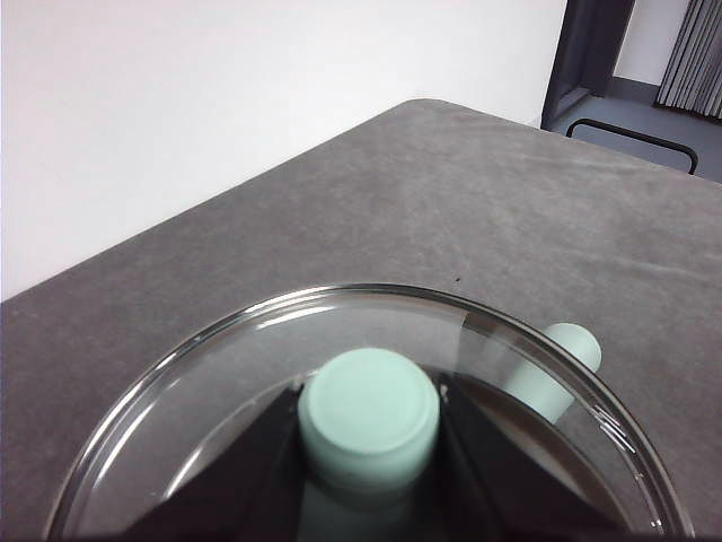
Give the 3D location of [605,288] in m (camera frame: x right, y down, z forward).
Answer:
(0.220, 0.016, 0.480)

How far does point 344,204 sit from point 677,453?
38.4 centimetres

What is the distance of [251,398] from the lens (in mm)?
173

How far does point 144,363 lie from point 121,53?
0.264 meters

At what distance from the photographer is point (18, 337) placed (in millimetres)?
410

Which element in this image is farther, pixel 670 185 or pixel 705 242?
pixel 670 185

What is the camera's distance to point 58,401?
1.193ft

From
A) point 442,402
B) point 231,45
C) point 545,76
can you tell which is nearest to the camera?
point 442,402

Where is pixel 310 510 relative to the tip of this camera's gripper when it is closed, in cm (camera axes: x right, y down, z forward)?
(-1.3, 2.0, -1.7)

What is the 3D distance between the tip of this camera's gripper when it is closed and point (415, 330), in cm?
6.9

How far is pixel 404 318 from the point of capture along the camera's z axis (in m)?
0.191

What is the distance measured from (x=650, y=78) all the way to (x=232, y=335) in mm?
3392

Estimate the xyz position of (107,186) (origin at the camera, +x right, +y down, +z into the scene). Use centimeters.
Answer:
(-24.3, -7.9, 47.9)

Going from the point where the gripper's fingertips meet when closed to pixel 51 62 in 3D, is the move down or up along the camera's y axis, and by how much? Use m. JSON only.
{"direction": "up", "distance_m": 0.193}

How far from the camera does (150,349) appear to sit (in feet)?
1.321

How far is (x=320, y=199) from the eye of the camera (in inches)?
23.06

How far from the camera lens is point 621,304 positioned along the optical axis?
0.464 m

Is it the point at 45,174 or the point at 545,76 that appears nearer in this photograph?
the point at 45,174

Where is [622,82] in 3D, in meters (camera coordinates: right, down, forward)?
(1.487, -1.110, 3.033)

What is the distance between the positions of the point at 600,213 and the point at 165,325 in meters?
0.469

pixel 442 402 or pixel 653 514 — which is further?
pixel 653 514

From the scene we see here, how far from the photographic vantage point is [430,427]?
0.342ft

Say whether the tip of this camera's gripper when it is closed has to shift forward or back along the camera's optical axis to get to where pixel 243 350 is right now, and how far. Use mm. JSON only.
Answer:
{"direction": "forward", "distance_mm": 55}

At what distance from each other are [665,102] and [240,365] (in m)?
3.367

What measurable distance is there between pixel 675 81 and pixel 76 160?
3.198 metres

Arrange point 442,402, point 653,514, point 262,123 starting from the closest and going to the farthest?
point 442,402
point 653,514
point 262,123

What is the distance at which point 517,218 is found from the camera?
56.8 centimetres
